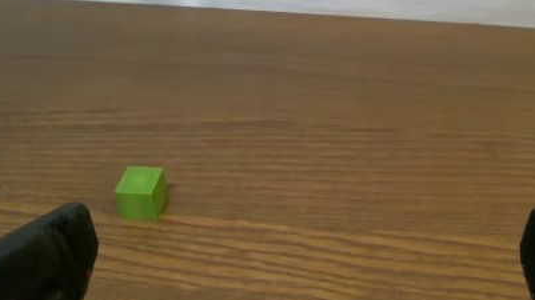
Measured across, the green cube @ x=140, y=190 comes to 0.035 m.
